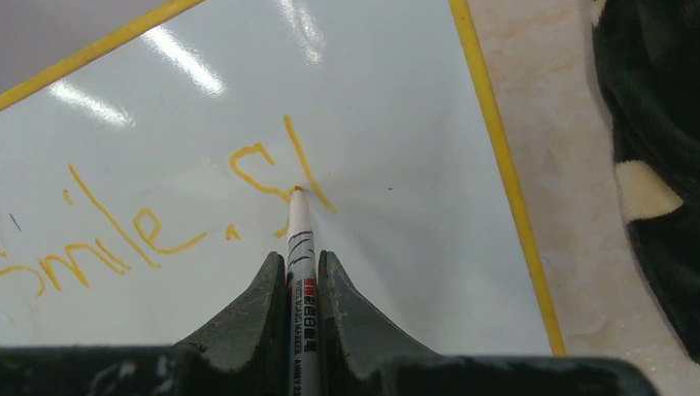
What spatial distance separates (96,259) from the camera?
0.232 m

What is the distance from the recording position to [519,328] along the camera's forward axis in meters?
0.222

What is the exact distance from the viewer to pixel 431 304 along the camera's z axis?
8.71 inches

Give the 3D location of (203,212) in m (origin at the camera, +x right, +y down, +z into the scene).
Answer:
(-0.071, 0.007, 0.212)

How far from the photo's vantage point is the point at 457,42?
6.49 inches

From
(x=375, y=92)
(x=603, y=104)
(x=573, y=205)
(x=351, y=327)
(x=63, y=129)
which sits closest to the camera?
(x=351, y=327)

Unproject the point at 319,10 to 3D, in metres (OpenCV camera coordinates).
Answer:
(-0.012, -0.069, 0.165)

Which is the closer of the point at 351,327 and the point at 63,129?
the point at 351,327

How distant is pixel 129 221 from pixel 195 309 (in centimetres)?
6.1

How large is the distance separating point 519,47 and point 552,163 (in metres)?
0.116

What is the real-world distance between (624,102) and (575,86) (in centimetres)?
5.7

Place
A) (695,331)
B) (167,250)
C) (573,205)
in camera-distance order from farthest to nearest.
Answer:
(573,205)
(695,331)
(167,250)

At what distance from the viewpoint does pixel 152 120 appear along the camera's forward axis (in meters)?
0.192

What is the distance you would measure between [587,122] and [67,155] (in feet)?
1.145

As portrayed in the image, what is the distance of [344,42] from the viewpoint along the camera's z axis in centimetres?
16.9

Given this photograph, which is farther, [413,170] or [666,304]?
[666,304]

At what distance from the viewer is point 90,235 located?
22.6 centimetres

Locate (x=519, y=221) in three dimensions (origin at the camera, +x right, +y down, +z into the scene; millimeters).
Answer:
(72, 10, 195)

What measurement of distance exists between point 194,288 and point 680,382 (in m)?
0.284

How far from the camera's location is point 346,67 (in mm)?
173

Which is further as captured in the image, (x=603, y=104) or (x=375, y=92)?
(x=603, y=104)

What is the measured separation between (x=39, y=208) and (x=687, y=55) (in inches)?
14.42

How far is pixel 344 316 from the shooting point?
0.090 m
